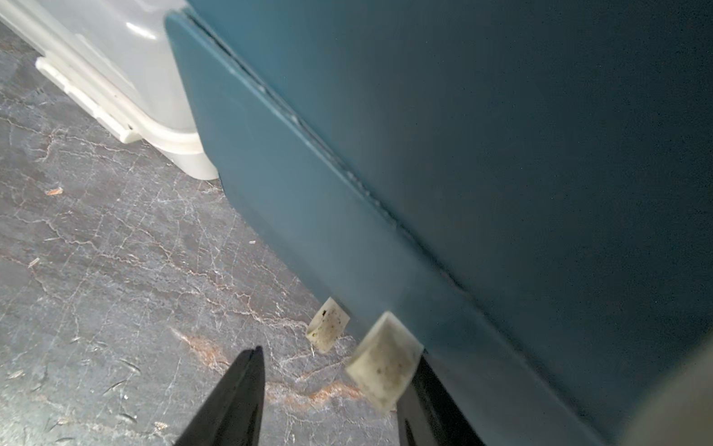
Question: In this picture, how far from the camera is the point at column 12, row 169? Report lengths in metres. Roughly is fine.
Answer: Around 0.16 m.

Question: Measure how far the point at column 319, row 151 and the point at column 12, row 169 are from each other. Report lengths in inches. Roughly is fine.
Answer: Around 9 in.

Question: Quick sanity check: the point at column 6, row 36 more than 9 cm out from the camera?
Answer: Yes.

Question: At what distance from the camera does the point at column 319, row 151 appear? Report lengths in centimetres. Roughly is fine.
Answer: Around 7 cm.

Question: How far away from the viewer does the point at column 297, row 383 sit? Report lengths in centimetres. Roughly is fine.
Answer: Around 19 cm.

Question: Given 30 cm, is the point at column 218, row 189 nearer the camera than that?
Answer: Yes.

